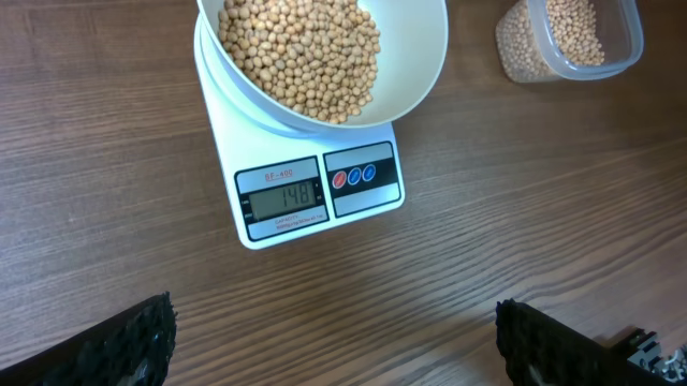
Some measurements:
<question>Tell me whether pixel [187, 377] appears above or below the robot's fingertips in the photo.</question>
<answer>below</answer>
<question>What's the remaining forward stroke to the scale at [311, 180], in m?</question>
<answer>roughly 0.190 m</answer>
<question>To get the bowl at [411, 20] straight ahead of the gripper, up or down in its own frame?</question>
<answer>up</answer>
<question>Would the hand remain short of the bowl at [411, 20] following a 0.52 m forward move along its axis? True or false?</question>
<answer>false</answer>
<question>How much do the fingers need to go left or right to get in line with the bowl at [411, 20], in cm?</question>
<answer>right 5.2 cm</answer>
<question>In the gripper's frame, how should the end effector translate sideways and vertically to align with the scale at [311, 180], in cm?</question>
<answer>left 2.7 cm, down 4.4 cm</answer>
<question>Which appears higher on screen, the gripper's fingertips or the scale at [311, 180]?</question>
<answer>the scale at [311, 180]</answer>
